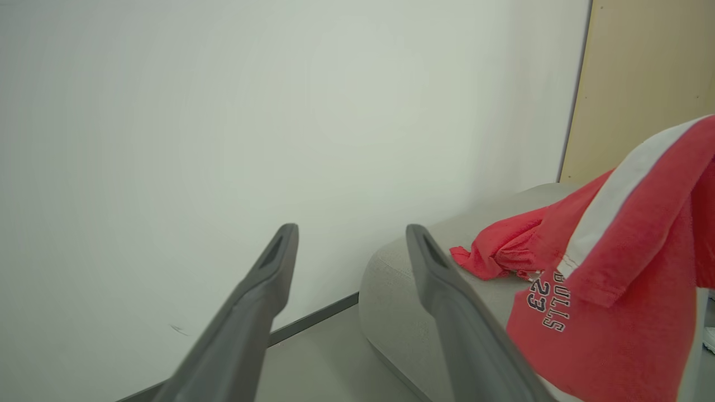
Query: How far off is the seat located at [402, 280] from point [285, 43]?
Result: 635 millimeters.
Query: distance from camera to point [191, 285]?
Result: 683 millimeters.
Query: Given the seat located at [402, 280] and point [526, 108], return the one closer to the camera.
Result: The seat located at [402, 280].
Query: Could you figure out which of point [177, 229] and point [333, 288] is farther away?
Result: Point [333, 288].
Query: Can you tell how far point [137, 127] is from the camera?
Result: 556 millimeters.
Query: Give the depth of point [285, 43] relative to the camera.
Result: 683 millimeters.
